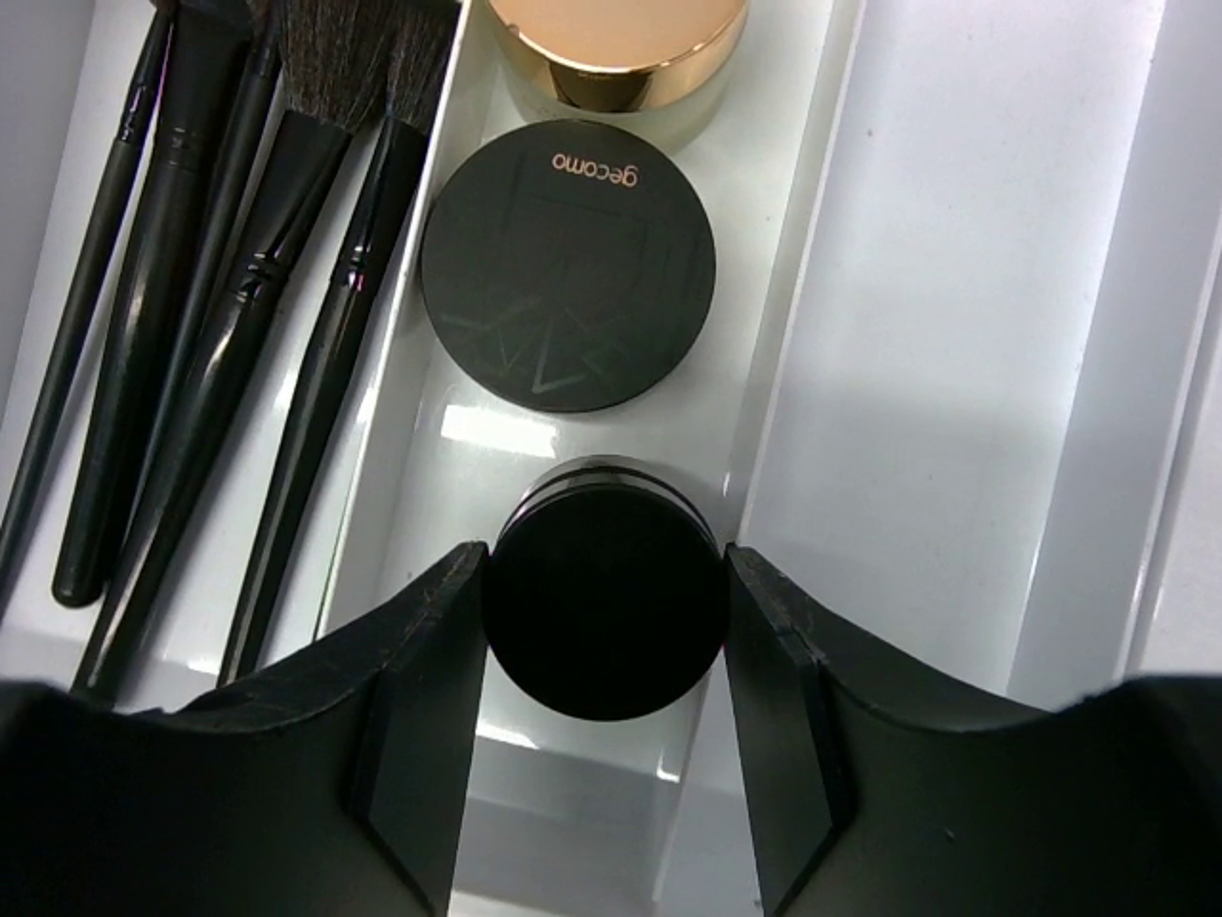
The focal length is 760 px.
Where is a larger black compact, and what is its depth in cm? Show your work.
Pixel: (569, 264)
Opposite edges: (421, 266), (715, 266)
Span in the image = 715 - 421 = 294 px
True span ≈ 6.1 cm
Depth = focal length × true span / span in the image = 760 × 6.1 / 294 = 15.8 cm
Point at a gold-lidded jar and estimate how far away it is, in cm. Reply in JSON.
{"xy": [611, 48], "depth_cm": 14.0}
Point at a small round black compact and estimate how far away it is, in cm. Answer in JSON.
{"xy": [604, 640], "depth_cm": 13.7}
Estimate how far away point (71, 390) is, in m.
0.182
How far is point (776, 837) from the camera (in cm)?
9.8
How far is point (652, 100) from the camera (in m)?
0.152
